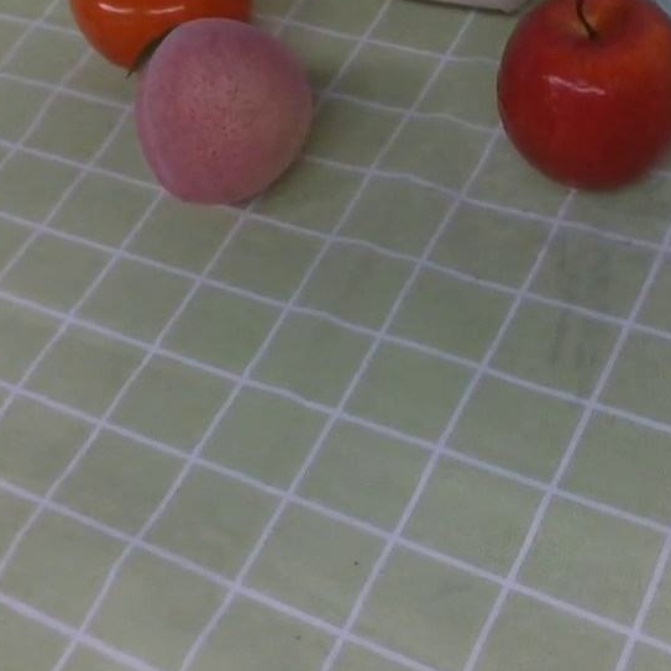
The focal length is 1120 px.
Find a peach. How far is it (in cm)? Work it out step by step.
Position in the image: (221, 105)
Edges: (223, 19), (223, 203)
Span in pixels = 203 − 19 = 184 px
Real span ≈ 7.9 cm
Depth = focal length × real span ÷ span in pixels = 1120 × 7.9 ÷ 184 = 48.1 cm
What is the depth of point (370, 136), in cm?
53.9
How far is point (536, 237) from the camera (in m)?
0.487
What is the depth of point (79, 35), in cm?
62.3
